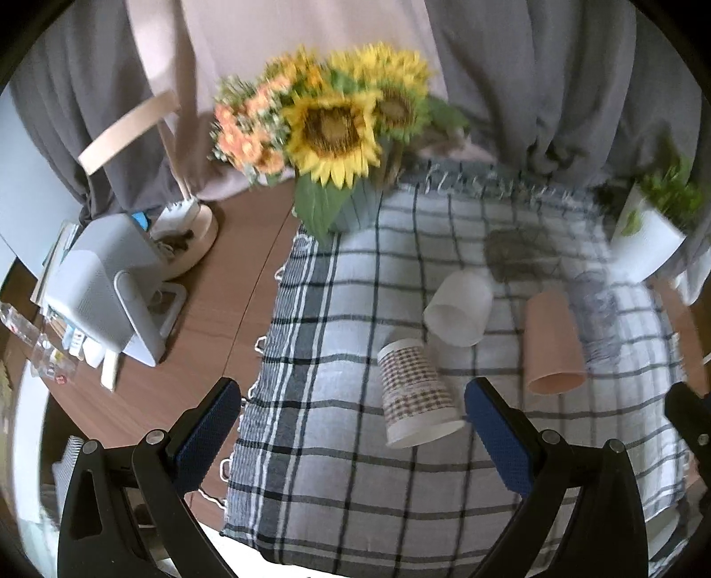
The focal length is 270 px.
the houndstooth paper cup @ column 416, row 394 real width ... 5.9 cm
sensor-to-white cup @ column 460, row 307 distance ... 25.1 cm
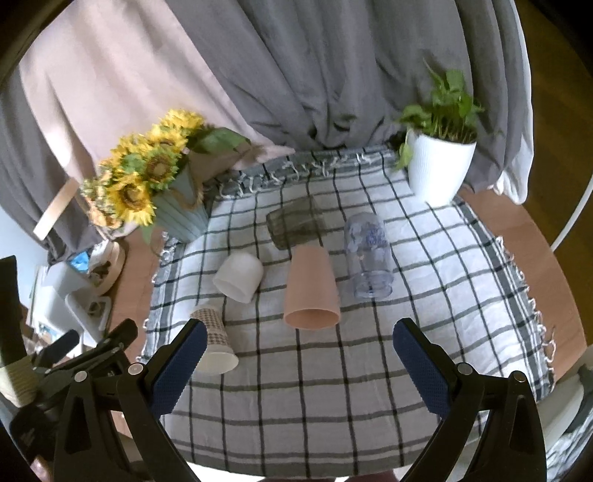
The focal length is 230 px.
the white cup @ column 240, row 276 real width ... 6.6 cm
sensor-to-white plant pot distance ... 32.4 cm
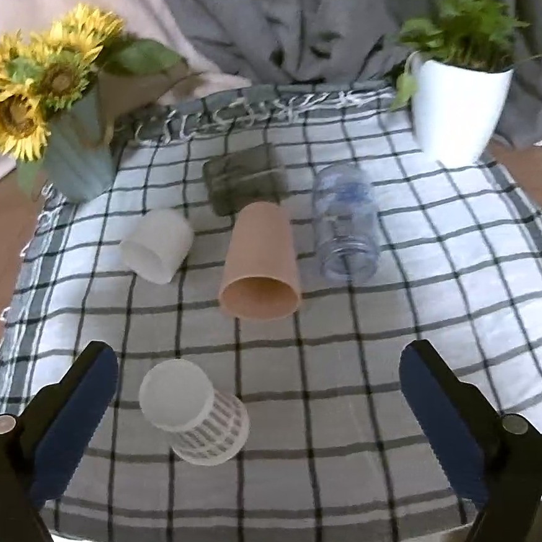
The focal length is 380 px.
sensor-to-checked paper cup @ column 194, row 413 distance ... 22.9 cm
